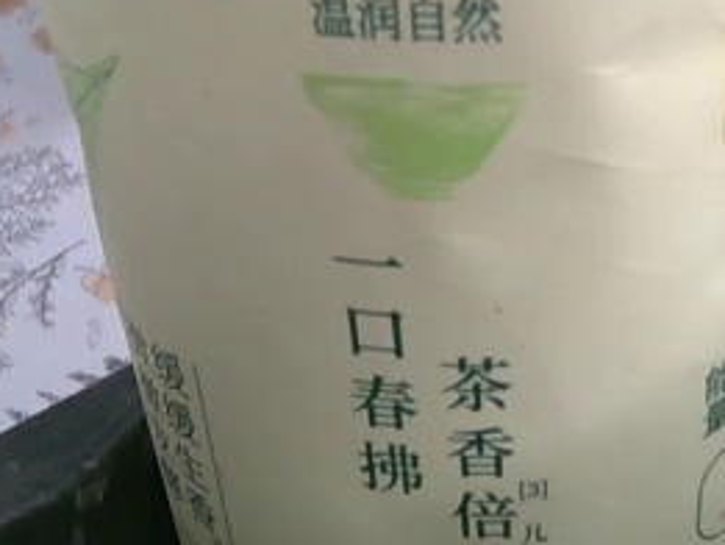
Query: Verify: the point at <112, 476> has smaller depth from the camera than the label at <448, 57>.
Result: no
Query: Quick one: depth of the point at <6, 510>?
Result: 3.0 in
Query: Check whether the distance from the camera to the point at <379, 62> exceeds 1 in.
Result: yes
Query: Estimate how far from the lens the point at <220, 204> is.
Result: 2.6 in
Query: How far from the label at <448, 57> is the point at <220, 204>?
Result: 0.7 in
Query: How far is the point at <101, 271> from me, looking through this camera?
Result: 18.7 in
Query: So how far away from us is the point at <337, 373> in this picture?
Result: 2.7 in
